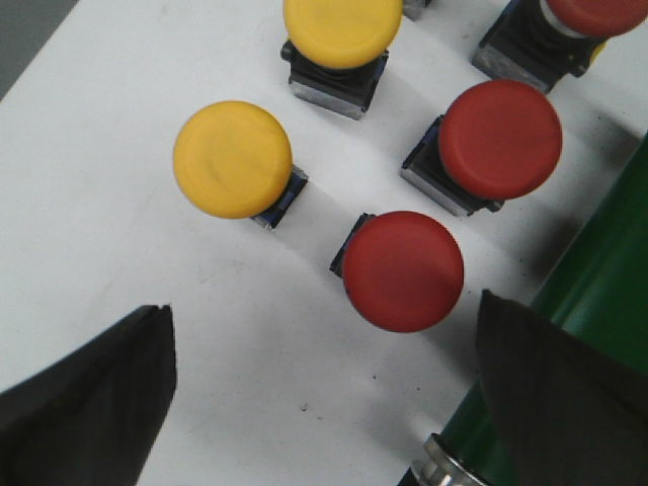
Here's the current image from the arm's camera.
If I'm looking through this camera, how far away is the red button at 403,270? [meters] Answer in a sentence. It's roughly 0.154 m from the lens.
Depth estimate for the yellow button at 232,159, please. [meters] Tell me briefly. Depth: 0.157 m.
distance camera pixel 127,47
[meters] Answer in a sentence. I'd estimate 0.234 m.
